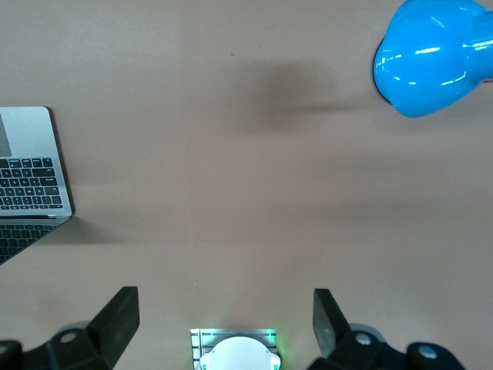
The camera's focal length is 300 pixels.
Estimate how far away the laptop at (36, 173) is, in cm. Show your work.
Real size ≈ 23.3 cm
Endpoints: (36, 106), (36, 240)
Apparent size = 240 - 106 = 134 px
Distance = focal length * real size / apparent size = 300 * 23.3 / 134 = 52.2 cm
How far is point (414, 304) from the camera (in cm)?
66.2
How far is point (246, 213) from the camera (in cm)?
59.1
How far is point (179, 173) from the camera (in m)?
0.564
